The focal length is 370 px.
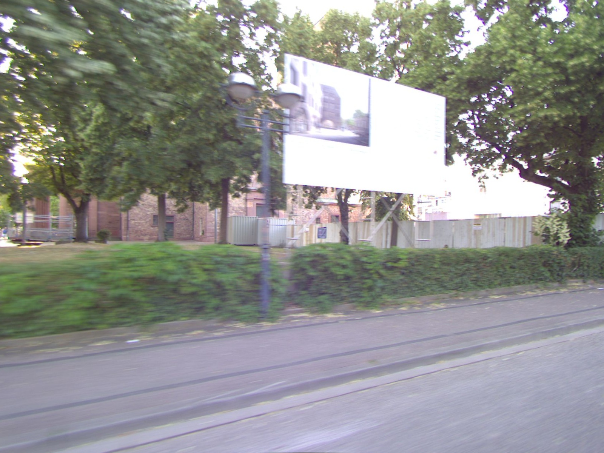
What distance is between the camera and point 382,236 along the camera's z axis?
22.3 metres

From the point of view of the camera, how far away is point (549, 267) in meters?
10.3

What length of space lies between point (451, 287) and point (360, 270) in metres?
2.59

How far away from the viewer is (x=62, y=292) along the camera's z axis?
5038 mm

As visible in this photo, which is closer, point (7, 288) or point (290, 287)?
point (7, 288)

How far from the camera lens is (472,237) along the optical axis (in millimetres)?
17143

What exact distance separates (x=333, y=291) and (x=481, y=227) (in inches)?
494

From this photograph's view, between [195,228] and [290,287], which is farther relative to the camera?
[195,228]

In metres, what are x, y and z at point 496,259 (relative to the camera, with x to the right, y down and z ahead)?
(4.89, 0.79, 9.28)

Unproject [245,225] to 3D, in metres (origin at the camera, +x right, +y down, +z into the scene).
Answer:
(-5.30, -0.12, 34.90)

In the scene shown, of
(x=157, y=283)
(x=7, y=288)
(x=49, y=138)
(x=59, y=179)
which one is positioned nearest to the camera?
(x=7, y=288)

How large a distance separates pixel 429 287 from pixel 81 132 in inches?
856

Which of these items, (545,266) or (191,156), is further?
(191,156)

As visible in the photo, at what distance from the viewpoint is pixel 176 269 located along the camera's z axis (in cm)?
534

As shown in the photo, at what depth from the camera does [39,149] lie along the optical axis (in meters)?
28.6

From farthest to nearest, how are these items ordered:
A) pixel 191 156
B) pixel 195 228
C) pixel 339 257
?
pixel 195 228 → pixel 191 156 → pixel 339 257

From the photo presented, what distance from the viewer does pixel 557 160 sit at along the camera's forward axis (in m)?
14.8

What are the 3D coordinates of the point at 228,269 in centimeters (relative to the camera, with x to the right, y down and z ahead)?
(-114, 65, 580)

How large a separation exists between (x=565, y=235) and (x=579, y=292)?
190 inches

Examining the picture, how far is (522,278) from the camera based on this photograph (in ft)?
32.2

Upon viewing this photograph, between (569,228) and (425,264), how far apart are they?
25.7 feet

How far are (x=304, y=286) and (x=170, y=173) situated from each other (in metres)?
10.0

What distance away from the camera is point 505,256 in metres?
9.45
